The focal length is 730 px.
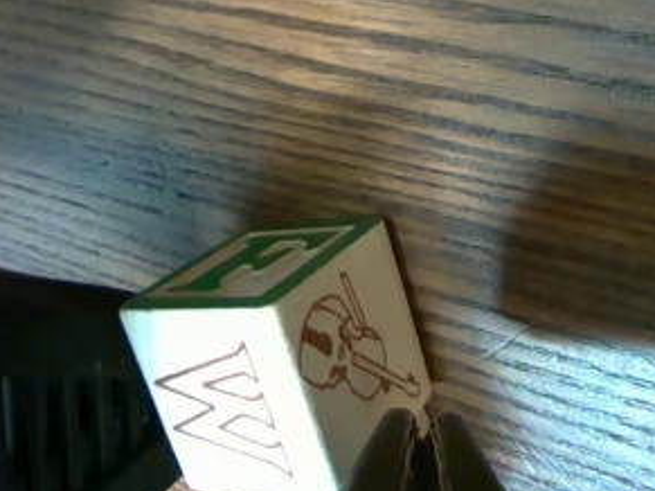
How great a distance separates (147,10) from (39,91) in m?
0.036

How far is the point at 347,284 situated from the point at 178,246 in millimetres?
50

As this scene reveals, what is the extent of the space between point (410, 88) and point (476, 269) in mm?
28

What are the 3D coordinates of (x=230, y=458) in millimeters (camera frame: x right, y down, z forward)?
(-13, 29, 106)

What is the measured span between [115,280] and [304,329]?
0.242ft

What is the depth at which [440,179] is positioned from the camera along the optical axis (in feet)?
0.339

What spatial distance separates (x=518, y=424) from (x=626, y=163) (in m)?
0.047

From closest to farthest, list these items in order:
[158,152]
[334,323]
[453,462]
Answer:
[453,462] → [334,323] → [158,152]

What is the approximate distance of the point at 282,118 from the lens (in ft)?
0.376

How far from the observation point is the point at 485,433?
11.8 centimetres

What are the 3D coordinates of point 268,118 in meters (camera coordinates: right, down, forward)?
(-0.009, -0.020, 0.116)

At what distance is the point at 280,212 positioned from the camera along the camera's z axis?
0.405 ft

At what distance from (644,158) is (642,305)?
0.068ft

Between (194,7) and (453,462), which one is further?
(194,7)

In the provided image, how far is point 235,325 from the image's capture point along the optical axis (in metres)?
0.094

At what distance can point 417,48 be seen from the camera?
0.097 meters

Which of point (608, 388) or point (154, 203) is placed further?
point (154, 203)

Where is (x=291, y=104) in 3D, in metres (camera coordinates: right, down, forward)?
(-0.005, -0.022, 0.112)

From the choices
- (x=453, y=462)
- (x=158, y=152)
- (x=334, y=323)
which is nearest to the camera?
(x=453, y=462)

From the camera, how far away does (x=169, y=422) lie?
110 mm

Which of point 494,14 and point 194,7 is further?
point 194,7

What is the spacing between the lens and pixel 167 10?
0.389ft

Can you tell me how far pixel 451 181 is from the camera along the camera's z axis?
102 mm
